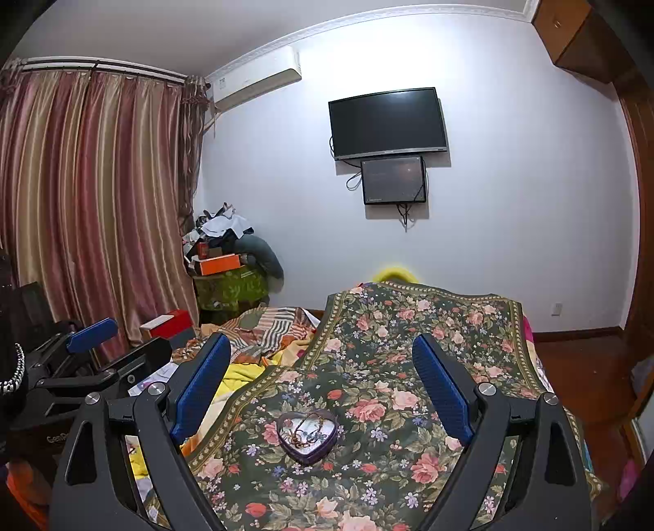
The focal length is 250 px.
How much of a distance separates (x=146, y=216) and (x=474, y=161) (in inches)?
90.81

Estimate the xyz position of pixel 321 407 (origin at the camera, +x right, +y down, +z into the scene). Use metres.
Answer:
(0.006, 0.261, 0.431)

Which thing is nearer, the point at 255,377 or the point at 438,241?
the point at 255,377

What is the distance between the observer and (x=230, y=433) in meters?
0.38

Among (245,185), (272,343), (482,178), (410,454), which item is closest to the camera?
(410,454)

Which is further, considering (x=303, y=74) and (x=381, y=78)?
(x=303, y=74)

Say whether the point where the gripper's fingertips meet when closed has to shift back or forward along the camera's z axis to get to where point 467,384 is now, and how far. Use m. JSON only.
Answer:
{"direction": "back", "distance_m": 0.046}

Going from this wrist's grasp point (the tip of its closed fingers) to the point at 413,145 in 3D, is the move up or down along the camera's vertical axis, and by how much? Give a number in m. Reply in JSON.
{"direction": "up", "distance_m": 0.786}

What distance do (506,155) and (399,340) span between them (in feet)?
4.46

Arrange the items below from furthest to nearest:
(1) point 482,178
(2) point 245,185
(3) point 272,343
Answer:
(2) point 245,185 > (1) point 482,178 > (3) point 272,343

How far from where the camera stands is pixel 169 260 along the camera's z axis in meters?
1.71

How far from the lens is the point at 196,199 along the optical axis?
6.936 ft

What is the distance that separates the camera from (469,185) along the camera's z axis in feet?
4.23

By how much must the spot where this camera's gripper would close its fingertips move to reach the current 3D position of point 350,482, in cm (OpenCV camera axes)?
(4.4, 27.0, 13.8)

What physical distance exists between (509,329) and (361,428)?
677 millimetres

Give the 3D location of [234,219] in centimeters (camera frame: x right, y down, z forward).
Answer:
(-61.5, -36.5, 174.8)

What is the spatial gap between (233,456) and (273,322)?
0.94m

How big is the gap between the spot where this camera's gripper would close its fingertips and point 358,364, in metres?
0.61

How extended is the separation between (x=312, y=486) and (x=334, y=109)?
1827 millimetres

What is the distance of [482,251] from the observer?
1353 millimetres

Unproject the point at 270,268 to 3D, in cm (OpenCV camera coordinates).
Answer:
(-36.9, -1.5, 190.4)

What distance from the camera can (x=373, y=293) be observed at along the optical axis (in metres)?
0.92

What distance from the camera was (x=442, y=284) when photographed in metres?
1.52

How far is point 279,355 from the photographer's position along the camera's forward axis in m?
0.82

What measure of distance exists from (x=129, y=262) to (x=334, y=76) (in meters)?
2.00

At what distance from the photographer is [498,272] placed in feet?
4.38

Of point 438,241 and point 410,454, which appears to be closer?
point 410,454
